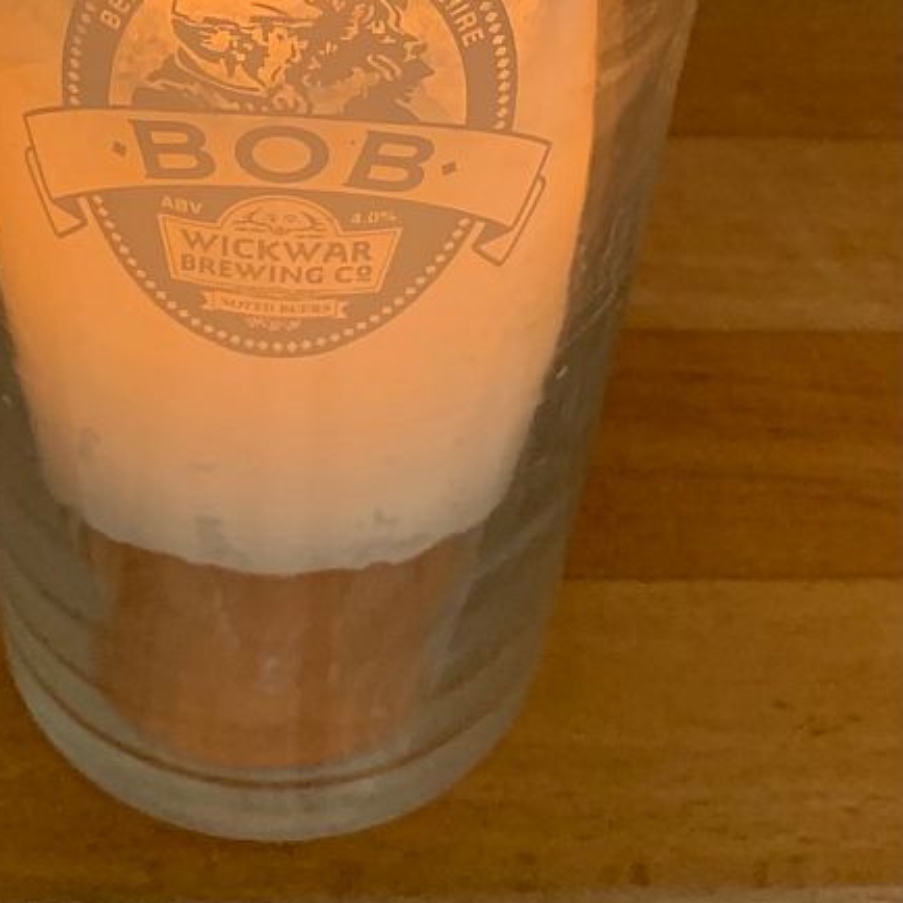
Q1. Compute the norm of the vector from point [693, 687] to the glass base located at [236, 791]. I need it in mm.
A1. 55 millimetres

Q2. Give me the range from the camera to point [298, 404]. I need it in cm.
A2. 30.3 centimetres

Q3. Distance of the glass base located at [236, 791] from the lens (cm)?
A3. 33.8 centimetres

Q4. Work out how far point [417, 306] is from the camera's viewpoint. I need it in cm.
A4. 29.7 centimetres

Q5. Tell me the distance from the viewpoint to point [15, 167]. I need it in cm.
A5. 29.9 centimetres

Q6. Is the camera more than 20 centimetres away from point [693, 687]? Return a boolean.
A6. true

